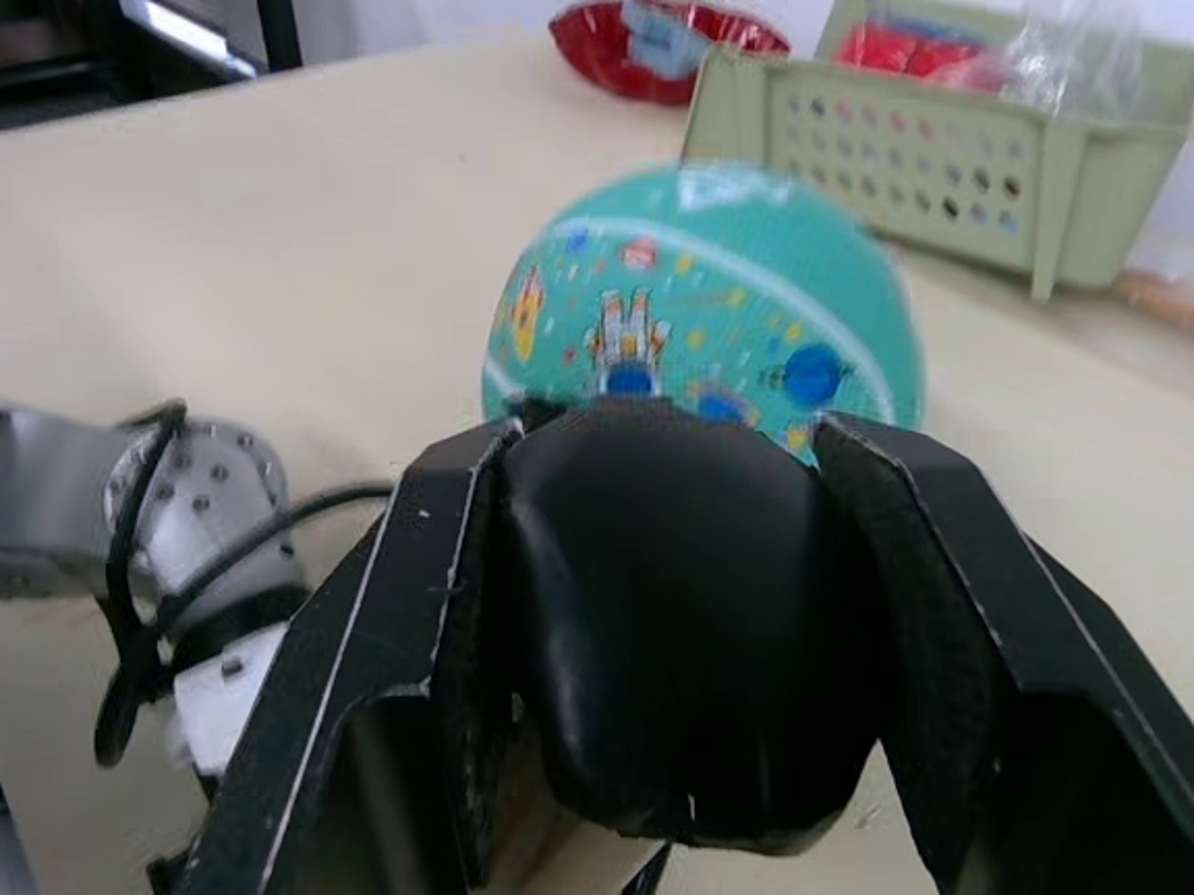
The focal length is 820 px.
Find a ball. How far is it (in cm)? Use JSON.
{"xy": [716, 289], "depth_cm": 26.7}
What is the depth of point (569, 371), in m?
0.278
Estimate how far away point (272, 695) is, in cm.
5.9
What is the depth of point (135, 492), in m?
0.263
